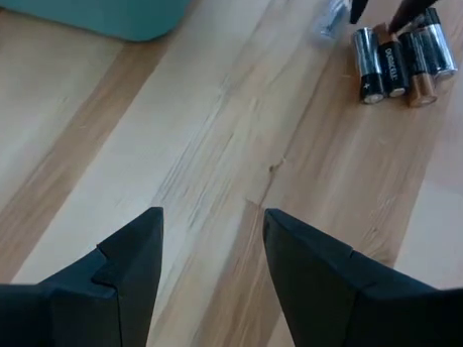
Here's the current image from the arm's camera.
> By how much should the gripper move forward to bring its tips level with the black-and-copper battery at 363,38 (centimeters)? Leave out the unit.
12.2
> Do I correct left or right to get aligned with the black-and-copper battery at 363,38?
right
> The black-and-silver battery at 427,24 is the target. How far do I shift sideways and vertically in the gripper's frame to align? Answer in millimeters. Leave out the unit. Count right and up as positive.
[+140, +71]
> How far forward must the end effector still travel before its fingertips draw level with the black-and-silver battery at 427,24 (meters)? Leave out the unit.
0.125
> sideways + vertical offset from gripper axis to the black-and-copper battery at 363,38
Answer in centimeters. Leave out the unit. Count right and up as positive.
[+10.0, +6.3]
